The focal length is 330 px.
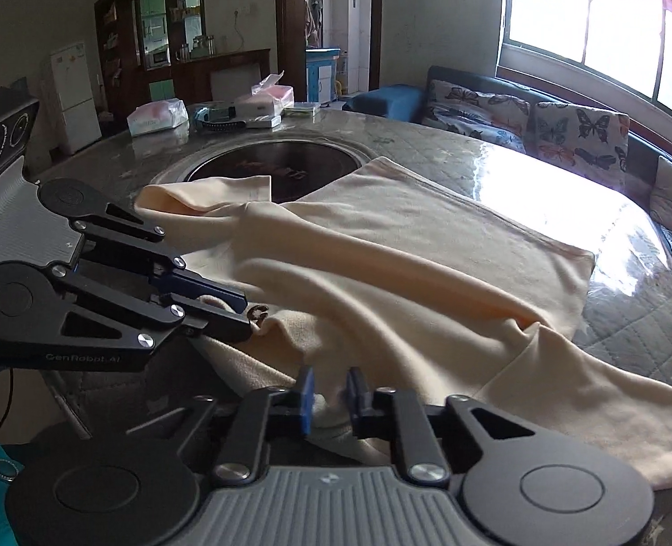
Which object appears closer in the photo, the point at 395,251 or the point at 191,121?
the point at 395,251

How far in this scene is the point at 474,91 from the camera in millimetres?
1591

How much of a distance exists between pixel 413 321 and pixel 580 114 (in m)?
1.965

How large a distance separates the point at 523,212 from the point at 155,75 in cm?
303.1

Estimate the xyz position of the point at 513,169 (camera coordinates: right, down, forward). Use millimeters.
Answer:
(283, -169, 459)

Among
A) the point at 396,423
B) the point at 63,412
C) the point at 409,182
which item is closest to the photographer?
the point at 396,423

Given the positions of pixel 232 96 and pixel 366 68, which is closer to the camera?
pixel 232 96

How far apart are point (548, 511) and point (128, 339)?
0.479ft

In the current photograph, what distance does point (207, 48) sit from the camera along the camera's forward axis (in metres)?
2.209

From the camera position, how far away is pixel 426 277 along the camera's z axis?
0.217m

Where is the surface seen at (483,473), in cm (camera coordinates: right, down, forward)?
(2.8, 3.8, 5.0)

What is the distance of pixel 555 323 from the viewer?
0.668 ft

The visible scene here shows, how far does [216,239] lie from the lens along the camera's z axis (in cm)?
26.6

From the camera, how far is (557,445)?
54 mm

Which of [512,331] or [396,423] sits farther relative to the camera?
[512,331]

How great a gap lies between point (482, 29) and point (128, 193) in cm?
215.8

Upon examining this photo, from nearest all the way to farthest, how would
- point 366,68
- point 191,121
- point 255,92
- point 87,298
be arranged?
1. point 87,298
2. point 255,92
3. point 191,121
4. point 366,68

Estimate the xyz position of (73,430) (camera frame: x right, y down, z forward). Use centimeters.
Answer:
(-16.6, 9.6, 14.3)

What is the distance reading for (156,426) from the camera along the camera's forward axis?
0.228ft

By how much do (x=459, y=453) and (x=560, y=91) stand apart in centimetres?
251.8

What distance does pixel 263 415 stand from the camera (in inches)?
3.13

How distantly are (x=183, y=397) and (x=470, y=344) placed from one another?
0.168 meters

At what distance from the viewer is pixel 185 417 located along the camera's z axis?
7.7cm
